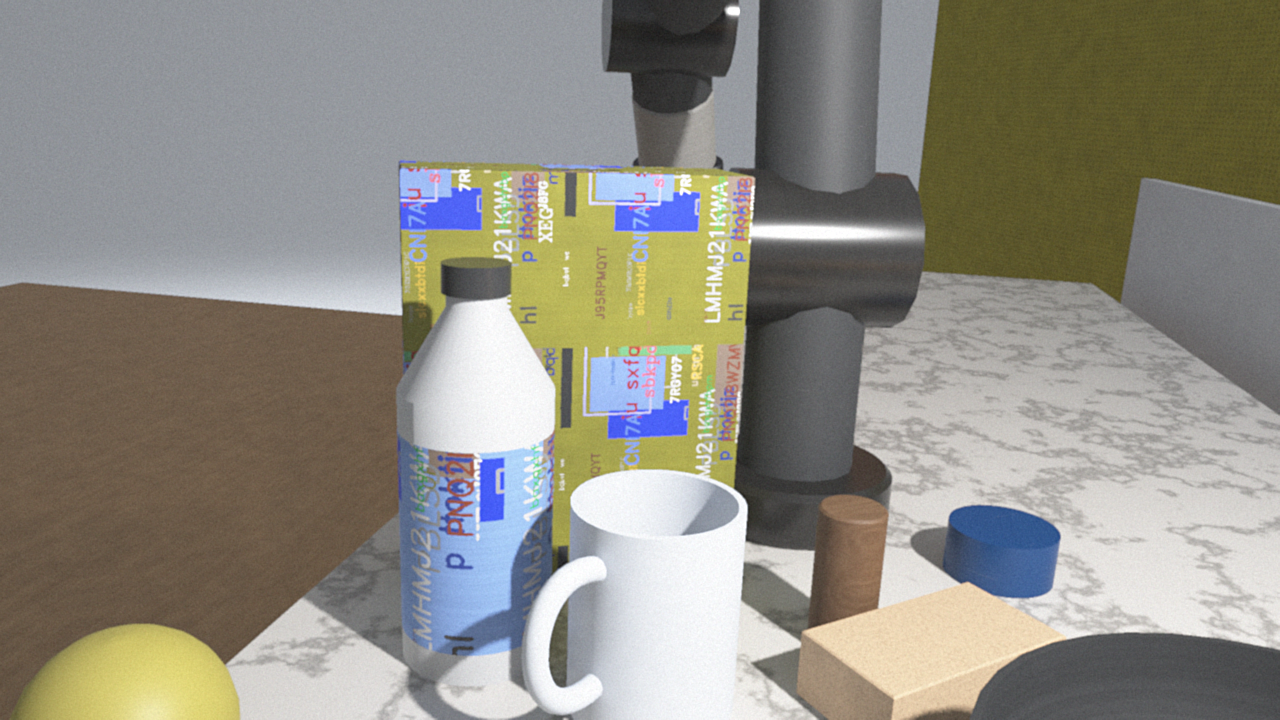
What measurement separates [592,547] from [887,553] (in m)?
0.258

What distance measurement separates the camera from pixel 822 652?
1.350 feet

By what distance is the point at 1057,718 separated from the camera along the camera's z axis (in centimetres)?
33.5

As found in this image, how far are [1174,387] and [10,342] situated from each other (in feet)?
15.357

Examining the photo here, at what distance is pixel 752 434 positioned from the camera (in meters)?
0.595

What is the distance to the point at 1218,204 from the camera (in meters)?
1.208

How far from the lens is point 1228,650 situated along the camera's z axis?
13.44 inches

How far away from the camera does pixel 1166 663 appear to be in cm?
34.5

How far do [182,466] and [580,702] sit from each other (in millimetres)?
2929

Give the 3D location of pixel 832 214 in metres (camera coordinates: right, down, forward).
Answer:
(0.107, -0.081, 0.541)

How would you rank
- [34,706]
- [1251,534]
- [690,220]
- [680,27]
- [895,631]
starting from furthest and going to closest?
[680,27] > [1251,534] > [690,220] > [895,631] > [34,706]

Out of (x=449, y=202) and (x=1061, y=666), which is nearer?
(x=1061, y=666)

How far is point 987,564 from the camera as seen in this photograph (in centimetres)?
52.5

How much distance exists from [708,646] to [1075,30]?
13.625 feet

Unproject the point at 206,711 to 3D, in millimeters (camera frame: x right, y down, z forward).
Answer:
(-143, 116, 320)

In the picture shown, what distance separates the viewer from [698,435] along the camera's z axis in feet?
1.719

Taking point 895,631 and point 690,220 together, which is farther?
point 690,220

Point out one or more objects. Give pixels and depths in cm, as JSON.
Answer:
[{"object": "box", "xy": [915, 656], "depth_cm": 40.5}]
